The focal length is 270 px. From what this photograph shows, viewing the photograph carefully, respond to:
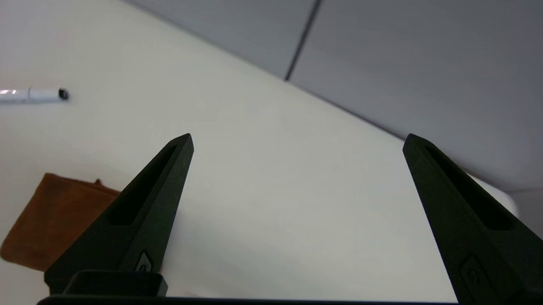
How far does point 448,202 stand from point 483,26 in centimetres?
21.9

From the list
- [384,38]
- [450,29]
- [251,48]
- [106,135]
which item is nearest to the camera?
[450,29]

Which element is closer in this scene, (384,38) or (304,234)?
(384,38)

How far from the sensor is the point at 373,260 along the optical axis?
1.197 ft

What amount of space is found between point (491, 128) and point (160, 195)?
1.240 ft

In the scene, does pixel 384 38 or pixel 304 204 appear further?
pixel 304 204

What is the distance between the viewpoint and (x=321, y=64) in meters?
0.36

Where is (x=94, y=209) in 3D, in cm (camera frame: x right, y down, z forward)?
(-19.4, 6.1, 29.8)

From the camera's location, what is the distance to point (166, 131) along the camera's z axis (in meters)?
0.36

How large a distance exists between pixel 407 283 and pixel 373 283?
0.05 m

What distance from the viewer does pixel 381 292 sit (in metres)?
0.35

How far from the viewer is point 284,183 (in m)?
0.37

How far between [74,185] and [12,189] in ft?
0.27

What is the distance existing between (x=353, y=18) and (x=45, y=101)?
15.18 inches

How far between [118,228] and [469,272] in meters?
0.10

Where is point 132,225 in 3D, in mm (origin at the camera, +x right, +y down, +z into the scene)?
(-40, 21, 78)

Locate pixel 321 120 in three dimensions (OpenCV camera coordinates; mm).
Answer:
(73, -51, 409)

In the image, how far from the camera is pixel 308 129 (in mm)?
401

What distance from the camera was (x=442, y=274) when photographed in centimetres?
37.6

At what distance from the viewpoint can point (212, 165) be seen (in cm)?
36.3

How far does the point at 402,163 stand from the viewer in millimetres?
412

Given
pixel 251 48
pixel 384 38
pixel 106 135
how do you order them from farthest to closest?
pixel 251 48, pixel 106 135, pixel 384 38

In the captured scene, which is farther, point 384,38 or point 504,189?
point 504,189
